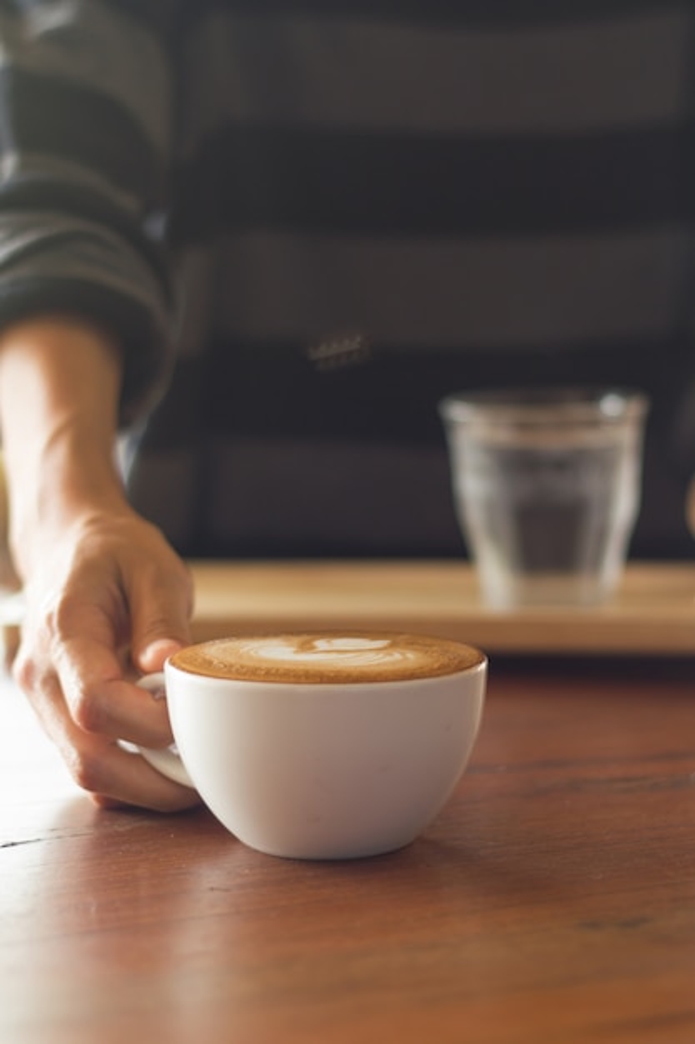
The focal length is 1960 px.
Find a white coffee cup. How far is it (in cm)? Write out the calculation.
Pixel: (322, 736)
Edges: (142, 752), (475, 732)
Span in pixels = sqrt((475 - 142)^2 + (752 - 732)^2) = 334 px
Physical span ≈ 10.9 cm
Distance from the camera = focal length * physical span / span in pixels = 1960 * 10.9 / 334 = 64.0 cm
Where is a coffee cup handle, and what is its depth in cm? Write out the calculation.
Pixel: (162, 754)
Edges: (149, 674), (174, 781)
Span in pixels = sqrt((174 - 149)^2 + (781 - 674)^2) = 110 px
Physical span ≈ 3.9 cm
Distance from the camera = focal length * physical span / span in pixels = 1960 * 3.9 / 110 = 69.5 cm
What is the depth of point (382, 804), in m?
0.640
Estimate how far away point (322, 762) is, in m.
0.629
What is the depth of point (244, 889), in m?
0.626
